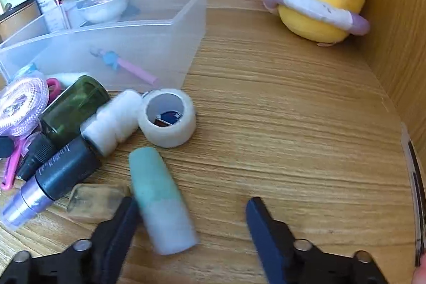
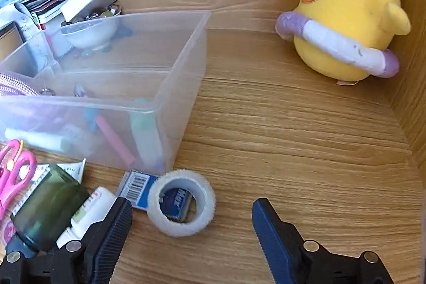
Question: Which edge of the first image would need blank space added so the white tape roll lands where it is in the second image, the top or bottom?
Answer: top

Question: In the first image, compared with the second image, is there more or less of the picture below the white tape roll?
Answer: more

